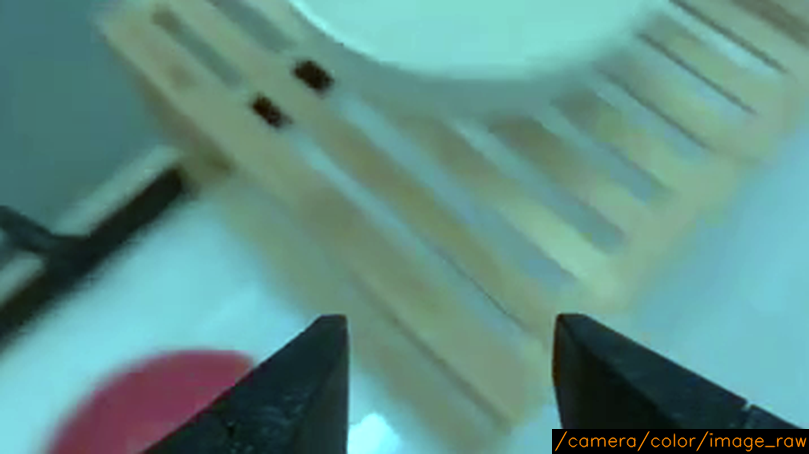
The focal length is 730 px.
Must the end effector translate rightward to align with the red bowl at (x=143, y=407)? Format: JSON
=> {"result": false}
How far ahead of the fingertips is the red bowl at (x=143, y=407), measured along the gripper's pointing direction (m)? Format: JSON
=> {"result_m": 0.22}
